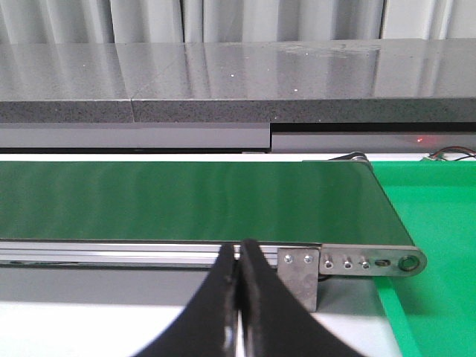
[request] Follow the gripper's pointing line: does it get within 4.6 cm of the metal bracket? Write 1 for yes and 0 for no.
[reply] 0
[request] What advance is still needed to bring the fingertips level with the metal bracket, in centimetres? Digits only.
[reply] 16
